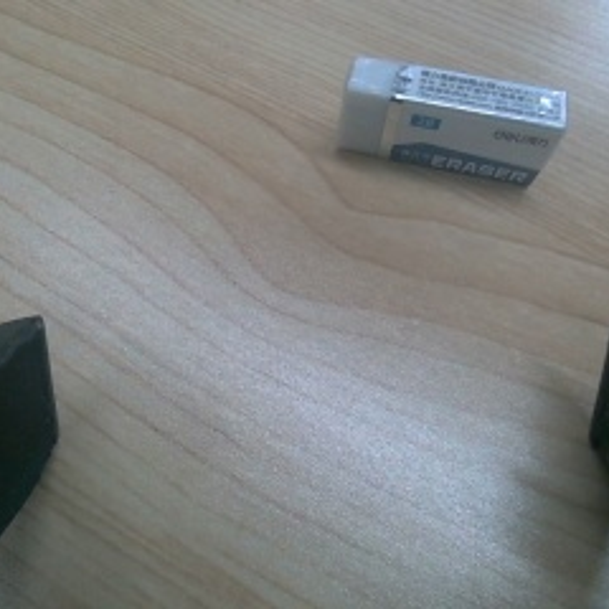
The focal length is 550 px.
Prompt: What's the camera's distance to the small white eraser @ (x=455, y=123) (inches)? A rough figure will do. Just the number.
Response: 4

